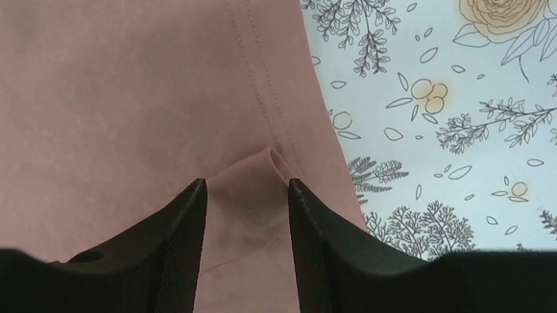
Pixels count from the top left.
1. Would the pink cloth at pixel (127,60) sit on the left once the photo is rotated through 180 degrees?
no
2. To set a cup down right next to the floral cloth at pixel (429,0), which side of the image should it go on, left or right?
right
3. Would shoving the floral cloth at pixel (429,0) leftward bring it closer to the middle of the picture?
yes
